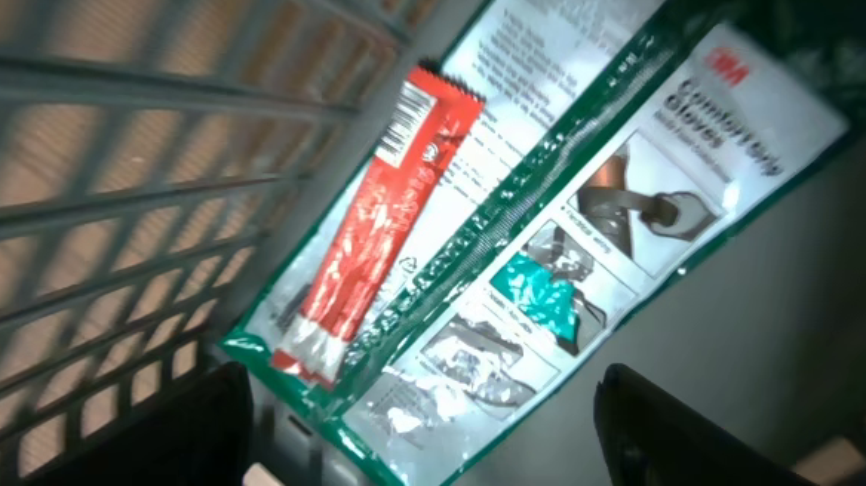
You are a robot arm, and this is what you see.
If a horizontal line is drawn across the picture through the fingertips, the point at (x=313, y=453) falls below it.
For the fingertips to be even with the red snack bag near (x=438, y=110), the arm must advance 12 cm.
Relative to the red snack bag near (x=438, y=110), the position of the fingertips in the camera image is lower.
